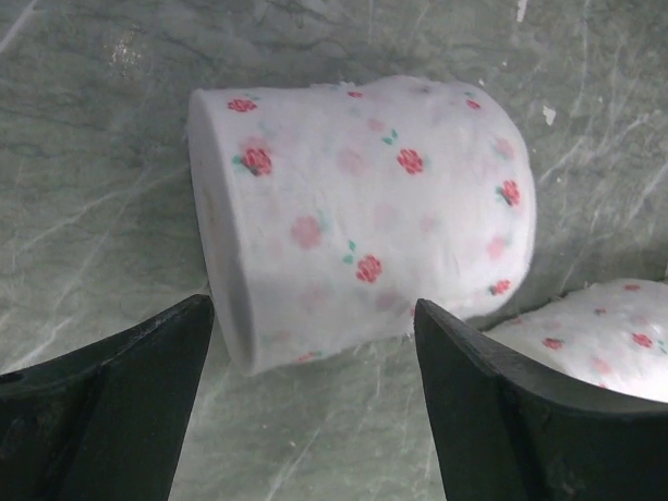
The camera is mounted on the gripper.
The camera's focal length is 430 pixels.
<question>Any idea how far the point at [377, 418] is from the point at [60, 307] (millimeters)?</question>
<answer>Approx. 190 mm.</answer>
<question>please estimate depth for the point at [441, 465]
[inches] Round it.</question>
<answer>Approx. 5 in.</answer>
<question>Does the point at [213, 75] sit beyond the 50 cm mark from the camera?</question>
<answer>No.</answer>
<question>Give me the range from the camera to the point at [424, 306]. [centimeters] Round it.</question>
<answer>Approx. 14 cm.</answer>
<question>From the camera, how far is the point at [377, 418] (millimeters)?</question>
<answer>Approx. 270 mm.</answer>
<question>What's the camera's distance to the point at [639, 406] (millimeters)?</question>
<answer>Approx. 63 mm.</answer>
